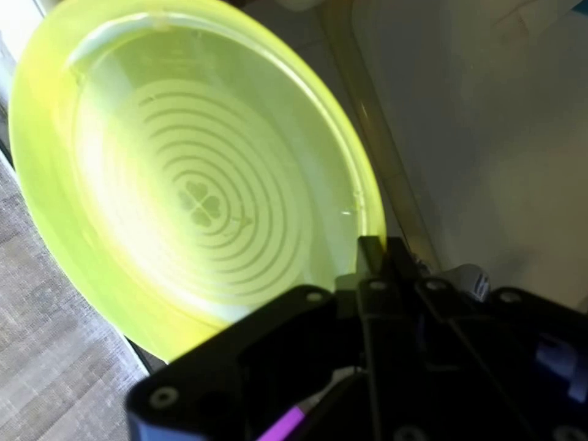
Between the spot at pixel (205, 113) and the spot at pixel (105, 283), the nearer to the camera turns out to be the spot at pixel (205, 113).
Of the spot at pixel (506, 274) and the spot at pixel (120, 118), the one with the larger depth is the spot at pixel (506, 274).
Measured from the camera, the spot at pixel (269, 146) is 18.7 cm away.
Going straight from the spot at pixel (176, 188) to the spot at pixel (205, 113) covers 4.4 cm.
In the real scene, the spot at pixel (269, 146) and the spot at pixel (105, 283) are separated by 12.7 cm, point to point.
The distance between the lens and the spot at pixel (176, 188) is 21.5 cm.
